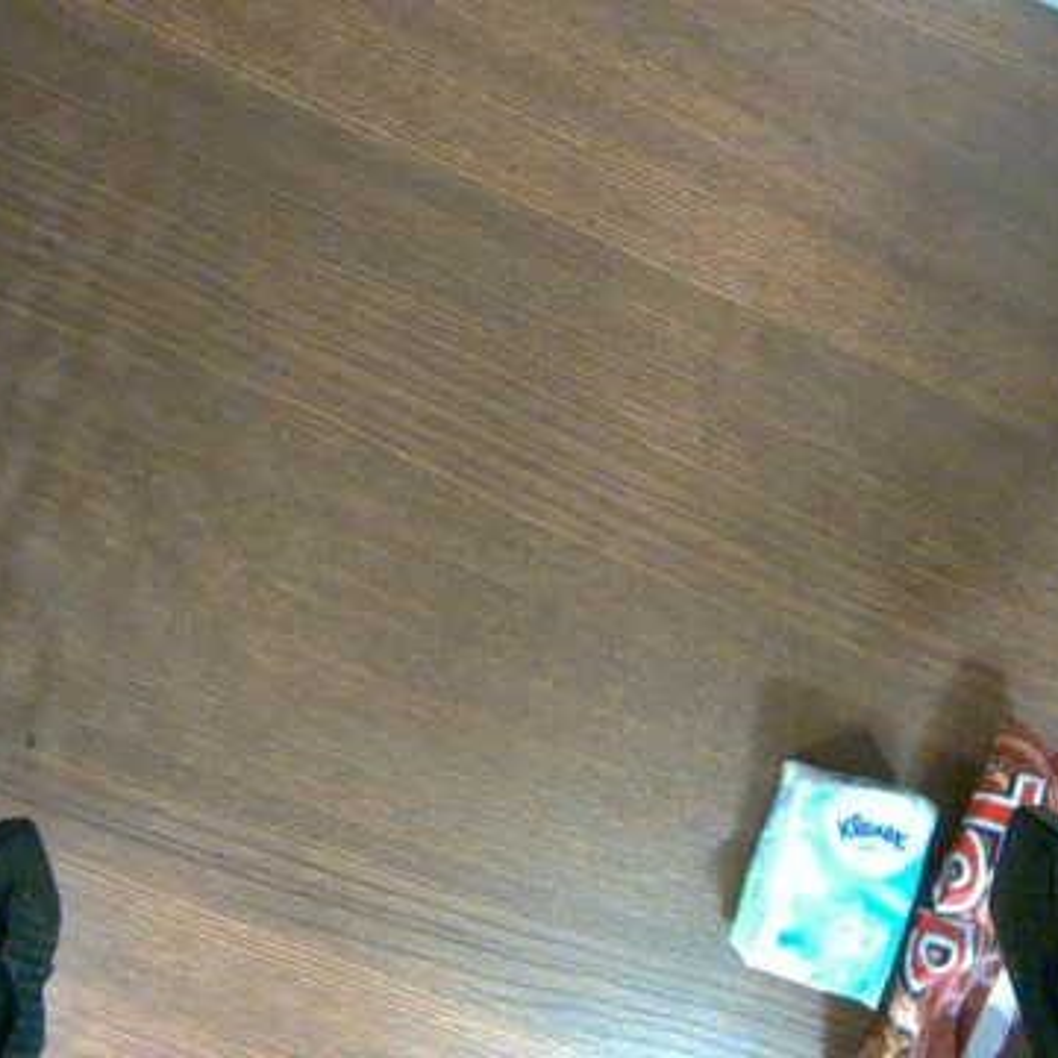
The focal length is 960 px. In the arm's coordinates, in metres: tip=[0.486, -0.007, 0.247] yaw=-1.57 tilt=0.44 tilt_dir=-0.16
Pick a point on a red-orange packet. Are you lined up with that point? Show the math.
Red-orange packet: at (950, 994)
Spot straight below the gripper: (475, 609)
Offset right in the image ≈ 0.170 m
Offset up in the image ≈ -0.135 m
Image right, in the arm's axes = (cos(yaw), sin(yaw)) = (cos(-1.57), sin(-1.57)) = (0.001, -1.000)
Image up, in the arm's axes = (-sin(yaw), cos(yaw)) = (1.000, 0.001)
Move = offset right × image right + offset up × image up = 0.170 × (0.001, -1.000) + (-0.135) × (1.000, 0.001) = (-0.135, -0.170) m
Goal = tip + move = (0.486, -0.007) + (-0.135, -0.170) = (0.351, -0.177) m
Distance to move = √((-0.135)² + (-0.170)²) = 0.217 m
Lined up (within 0.02 m)? 0.217 ≥ 0.02, so no
